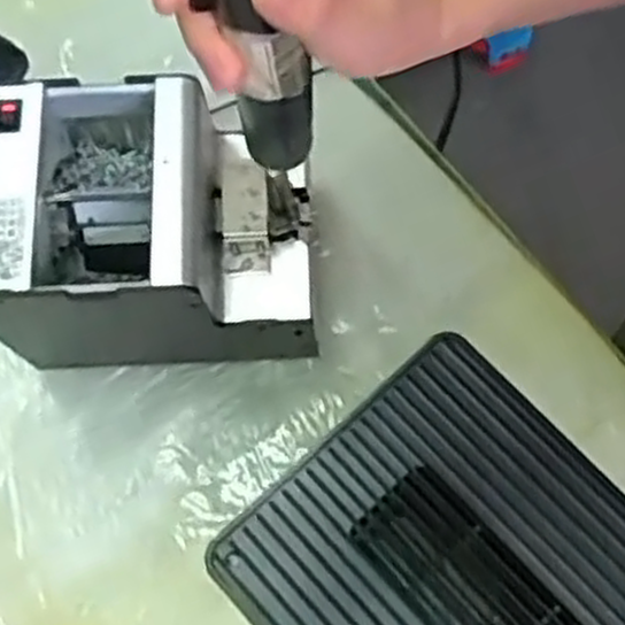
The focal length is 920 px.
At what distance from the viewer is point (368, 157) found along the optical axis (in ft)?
2.110

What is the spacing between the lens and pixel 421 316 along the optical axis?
60.3cm

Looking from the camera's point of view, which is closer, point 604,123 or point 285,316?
point 285,316

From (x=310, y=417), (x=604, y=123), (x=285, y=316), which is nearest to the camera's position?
(x=285, y=316)

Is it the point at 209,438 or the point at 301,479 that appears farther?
the point at 209,438

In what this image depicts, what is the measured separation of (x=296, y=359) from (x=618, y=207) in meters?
0.373

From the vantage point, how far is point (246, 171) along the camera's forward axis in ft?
1.740

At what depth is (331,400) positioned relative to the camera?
1.913ft

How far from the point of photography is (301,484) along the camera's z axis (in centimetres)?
37.4

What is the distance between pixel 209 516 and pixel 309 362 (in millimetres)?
115

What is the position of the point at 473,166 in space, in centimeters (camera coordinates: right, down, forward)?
(14.5, -13.1, 81.8)

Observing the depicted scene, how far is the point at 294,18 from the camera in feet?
1.030

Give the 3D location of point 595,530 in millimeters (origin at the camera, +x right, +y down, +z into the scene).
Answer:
(113, 87, 365)

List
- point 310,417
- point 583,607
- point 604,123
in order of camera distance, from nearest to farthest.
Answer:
point 583,607, point 310,417, point 604,123

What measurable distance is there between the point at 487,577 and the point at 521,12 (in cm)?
24.5

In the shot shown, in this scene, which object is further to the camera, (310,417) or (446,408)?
(310,417)

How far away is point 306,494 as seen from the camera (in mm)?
372

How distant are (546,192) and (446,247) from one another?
0.238m

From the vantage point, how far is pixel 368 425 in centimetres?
38.0

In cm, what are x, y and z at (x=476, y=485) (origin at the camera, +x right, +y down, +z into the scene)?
(6.6, 7.0, 37.0)

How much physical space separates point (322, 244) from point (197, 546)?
213 mm

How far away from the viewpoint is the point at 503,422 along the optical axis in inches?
14.89

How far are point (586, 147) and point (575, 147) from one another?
0.010 meters
